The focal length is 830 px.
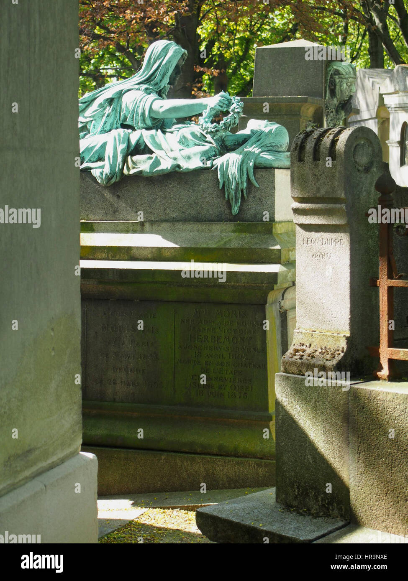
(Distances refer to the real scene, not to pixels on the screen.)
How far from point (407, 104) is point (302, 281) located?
10617 millimetres

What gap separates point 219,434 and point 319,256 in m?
2.87

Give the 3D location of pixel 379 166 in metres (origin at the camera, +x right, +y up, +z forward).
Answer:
(0.98, 0.70, 4.64)

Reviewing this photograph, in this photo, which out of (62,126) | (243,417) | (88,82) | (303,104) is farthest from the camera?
(88,82)

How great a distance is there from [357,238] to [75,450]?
1.90 metres

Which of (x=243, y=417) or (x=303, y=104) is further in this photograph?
(x=303, y=104)

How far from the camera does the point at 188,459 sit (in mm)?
7102

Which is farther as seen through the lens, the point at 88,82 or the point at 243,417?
the point at 88,82

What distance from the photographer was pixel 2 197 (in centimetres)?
374

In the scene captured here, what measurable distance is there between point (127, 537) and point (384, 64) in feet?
80.4

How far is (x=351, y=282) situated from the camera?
14.7 feet

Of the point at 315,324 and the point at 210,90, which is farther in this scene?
the point at 210,90

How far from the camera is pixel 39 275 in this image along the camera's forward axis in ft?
13.3

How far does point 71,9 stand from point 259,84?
20.3 ft

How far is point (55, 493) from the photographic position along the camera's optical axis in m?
4.06

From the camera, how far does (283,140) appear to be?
7430mm

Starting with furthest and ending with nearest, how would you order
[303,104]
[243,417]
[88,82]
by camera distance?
[88,82] > [303,104] > [243,417]

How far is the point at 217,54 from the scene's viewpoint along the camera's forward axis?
21000 millimetres

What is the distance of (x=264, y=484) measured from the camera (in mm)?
6844

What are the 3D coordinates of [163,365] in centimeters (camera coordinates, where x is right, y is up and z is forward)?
(-36, -67, 737)

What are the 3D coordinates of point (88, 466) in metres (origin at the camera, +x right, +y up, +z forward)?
(-0.61, -0.93, 4.38)

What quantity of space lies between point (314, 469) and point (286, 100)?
5954 mm

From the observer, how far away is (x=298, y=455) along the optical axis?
4.70 meters
